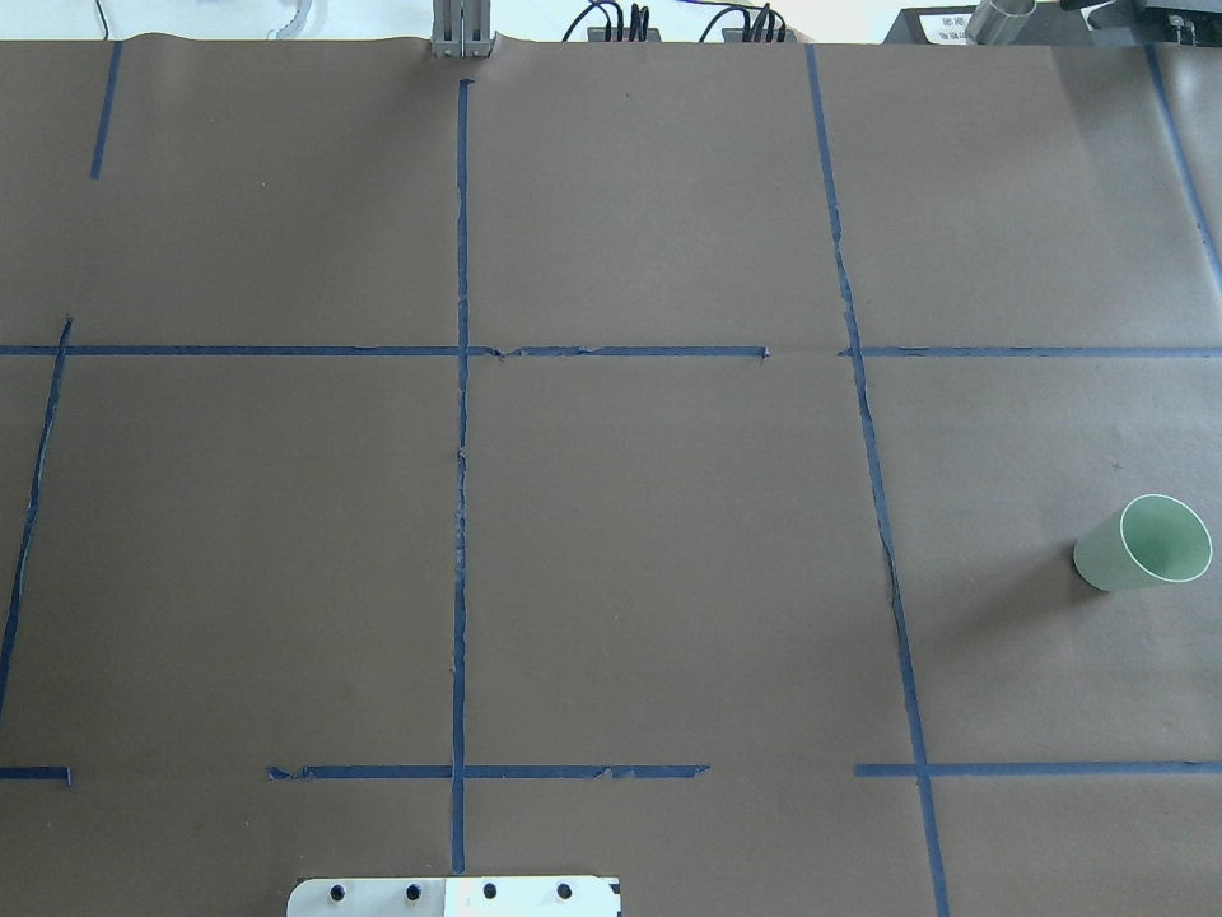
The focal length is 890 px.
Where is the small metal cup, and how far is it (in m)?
(994, 22), 1.076 m
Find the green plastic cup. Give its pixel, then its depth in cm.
(1153, 539), 79.6 cm
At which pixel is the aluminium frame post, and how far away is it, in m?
(460, 28), 0.990 m
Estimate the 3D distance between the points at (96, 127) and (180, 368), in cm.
32.0
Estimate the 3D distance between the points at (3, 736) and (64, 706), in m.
0.055
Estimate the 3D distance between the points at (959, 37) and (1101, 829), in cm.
88.6
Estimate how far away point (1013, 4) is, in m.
1.076
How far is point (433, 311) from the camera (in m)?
0.912
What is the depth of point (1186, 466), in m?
0.858
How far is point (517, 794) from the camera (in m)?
0.749
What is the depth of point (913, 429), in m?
0.867
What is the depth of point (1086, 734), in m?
0.772
